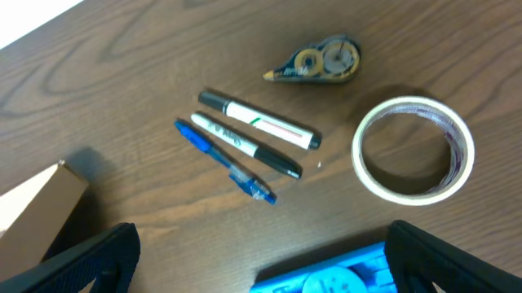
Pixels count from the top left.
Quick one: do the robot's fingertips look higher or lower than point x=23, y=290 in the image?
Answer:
higher
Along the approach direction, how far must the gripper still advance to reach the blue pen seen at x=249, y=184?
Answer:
approximately 15.1 cm
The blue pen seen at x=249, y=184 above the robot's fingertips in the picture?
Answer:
yes
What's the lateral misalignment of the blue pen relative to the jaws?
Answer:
1.0 cm left
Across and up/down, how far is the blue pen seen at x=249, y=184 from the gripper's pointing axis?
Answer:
1.0 cm left, 7.3 cm down
